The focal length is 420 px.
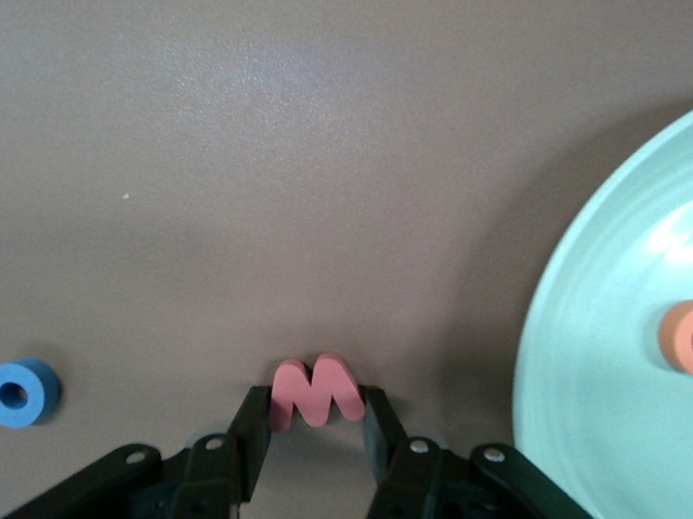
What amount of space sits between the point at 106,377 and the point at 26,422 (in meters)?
0.03

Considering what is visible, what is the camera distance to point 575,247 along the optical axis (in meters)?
0.12

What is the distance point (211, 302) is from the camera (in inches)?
6.17

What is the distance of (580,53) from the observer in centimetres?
14.3

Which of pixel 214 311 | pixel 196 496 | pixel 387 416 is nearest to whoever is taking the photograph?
pixel 196 496

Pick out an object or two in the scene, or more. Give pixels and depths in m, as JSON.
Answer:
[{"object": "green plate", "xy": [606, 358], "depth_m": 0.141}]

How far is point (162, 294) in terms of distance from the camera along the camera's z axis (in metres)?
0.16

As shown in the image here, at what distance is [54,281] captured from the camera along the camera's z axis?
16.1 cm

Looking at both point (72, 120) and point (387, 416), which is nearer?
point (387, 416)

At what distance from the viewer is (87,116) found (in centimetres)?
15.7

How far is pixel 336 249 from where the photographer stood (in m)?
0.15

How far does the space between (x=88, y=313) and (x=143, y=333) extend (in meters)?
0.02

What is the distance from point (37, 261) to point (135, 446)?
3.66 inches

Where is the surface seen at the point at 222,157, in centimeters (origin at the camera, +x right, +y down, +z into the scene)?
(-4.7, -3.8, 15.3)

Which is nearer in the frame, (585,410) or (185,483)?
(185,483)

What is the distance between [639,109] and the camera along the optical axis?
142 millimetres

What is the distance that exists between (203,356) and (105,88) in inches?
4.22

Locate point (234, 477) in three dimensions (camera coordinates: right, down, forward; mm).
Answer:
(-29, 54, 105)
